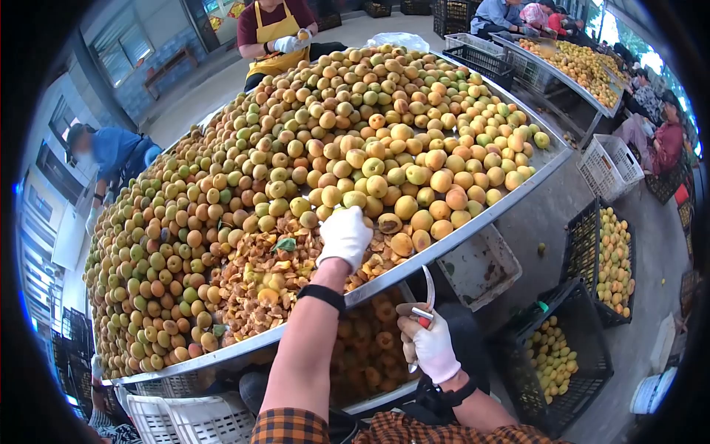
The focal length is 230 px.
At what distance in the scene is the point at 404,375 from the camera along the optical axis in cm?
48.4

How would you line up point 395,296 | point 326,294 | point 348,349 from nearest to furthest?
point 326,294 < point 348,349 < point 395,296

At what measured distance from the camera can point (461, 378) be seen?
258mm

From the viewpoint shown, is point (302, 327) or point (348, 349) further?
point (348, 349)

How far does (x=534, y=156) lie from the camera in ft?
1.727

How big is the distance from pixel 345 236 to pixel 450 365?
256mm

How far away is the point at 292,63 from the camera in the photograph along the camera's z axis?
937mm

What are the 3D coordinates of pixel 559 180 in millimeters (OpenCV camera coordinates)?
(1076, -229, 884)

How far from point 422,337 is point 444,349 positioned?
4.2cm

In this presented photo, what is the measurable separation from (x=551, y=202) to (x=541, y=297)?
1.638ft

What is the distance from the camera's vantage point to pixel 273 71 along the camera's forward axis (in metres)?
0.941

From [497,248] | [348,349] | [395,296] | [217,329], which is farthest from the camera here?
[497,248]

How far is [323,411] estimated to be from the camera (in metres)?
0.169

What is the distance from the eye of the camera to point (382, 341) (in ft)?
1.663

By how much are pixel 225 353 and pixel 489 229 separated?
931 mm

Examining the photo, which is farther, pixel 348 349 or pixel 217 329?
pixel 348 349

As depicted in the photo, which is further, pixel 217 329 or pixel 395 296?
pixel 395 296

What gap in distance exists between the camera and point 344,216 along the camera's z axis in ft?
1.277

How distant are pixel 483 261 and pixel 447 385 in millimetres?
636

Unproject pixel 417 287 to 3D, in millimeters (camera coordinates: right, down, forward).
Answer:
(184, 227, 748)

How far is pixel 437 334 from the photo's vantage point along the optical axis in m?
0.293

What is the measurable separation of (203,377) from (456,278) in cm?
107.8

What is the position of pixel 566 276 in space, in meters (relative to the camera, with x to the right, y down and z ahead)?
(0.877, 0.236, 0.665)
